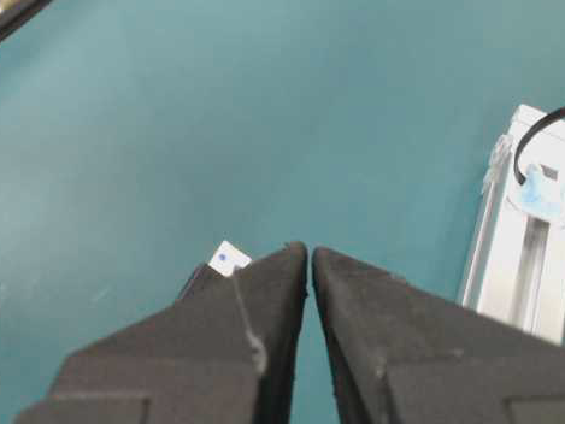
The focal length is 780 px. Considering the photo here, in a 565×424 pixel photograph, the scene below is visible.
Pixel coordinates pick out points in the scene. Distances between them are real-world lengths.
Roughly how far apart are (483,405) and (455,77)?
30.7 centimetres

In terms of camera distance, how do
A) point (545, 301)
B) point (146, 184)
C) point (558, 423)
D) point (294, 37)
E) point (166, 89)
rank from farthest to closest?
point (294, 37) → point (166, 89) → point (146, 184) → point (545, 301) → point (558, 423)

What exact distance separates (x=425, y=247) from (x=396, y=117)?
0.226ft

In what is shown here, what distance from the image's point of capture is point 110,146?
0.293 meters

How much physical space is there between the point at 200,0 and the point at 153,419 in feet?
1.022

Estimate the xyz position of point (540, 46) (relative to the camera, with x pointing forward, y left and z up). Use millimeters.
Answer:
(392, -130, 83)

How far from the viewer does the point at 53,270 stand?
0.835 feet

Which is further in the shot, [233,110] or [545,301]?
[233,110]

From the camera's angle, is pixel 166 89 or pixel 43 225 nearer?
pixel 43 225

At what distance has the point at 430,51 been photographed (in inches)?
14.61

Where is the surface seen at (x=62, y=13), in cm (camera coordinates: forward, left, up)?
(33.3, 9.2, 8.3)

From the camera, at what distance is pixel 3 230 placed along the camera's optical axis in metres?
0.260

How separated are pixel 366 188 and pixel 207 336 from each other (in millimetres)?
225

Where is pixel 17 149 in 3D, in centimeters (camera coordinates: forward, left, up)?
(28.2, 9.4, 2.2)

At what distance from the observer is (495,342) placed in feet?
0.280

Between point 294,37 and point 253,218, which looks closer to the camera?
point 253,218

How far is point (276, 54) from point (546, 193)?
0.134 metres

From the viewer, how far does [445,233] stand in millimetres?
300

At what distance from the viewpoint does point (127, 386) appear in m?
0.074

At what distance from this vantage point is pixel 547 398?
0.073 metres

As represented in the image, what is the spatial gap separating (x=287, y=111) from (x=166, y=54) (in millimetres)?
56

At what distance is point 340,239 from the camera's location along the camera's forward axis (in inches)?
11.34

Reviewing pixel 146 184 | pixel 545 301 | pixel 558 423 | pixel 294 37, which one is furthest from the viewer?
pixel 294 37
